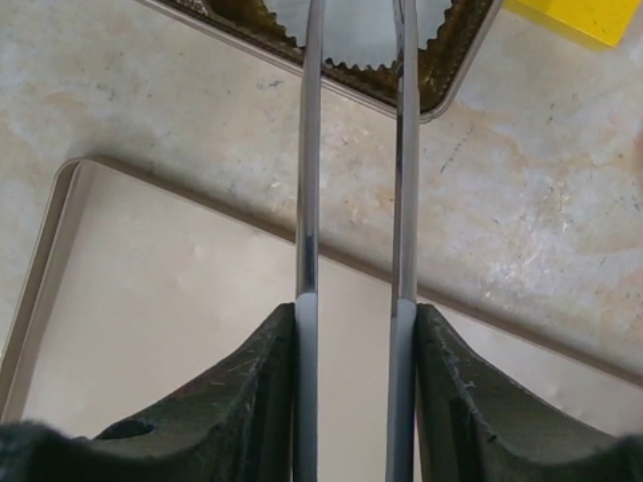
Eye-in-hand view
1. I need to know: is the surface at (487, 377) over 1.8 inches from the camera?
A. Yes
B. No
A
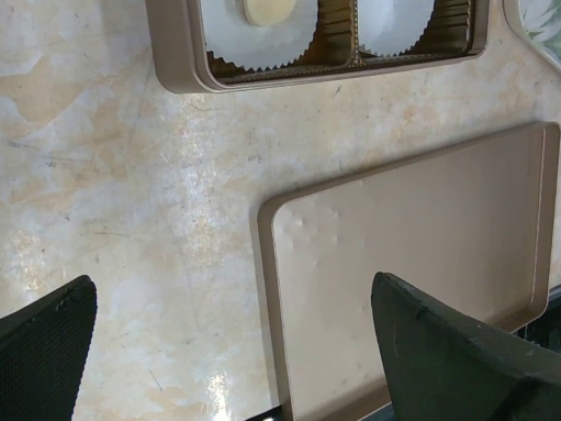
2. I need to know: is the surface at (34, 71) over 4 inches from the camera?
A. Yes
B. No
A
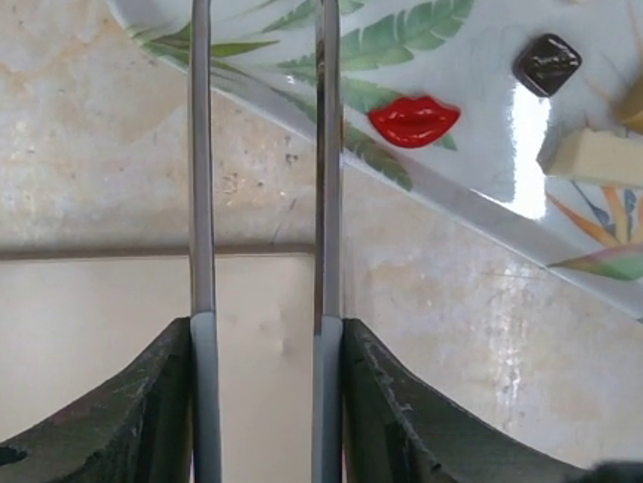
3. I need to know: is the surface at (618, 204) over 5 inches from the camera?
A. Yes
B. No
A
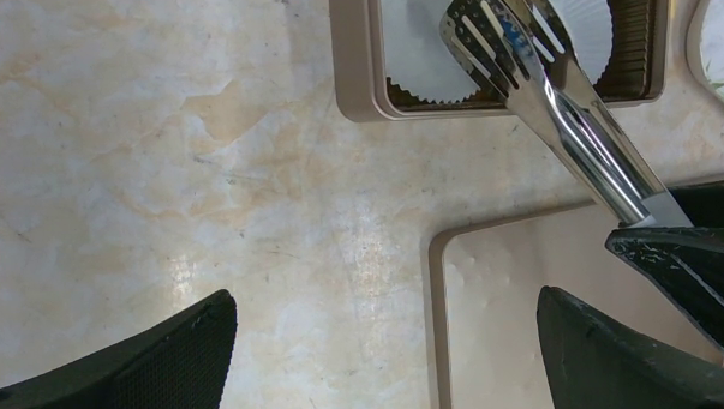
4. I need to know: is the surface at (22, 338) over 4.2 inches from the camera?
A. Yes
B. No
A
